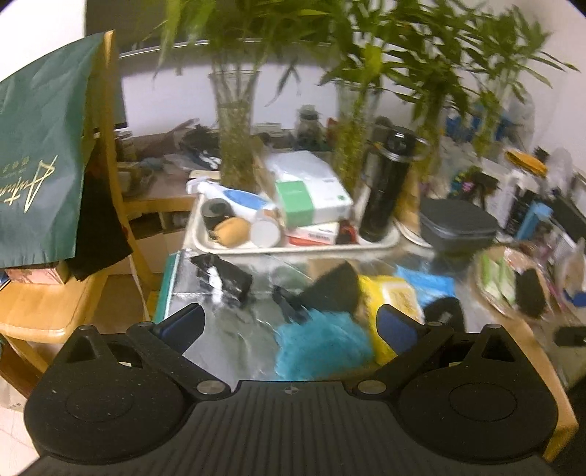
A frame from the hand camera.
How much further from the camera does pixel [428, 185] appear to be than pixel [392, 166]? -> ~21.2 cm.
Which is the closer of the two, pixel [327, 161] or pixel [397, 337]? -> Pixel [397, 337].
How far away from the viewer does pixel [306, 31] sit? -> ~39.9 cm.
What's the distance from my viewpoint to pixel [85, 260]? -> ~43.7 cm.
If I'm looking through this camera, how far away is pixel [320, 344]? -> ~26.7 cm.
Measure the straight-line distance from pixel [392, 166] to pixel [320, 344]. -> ~33.5 cm.
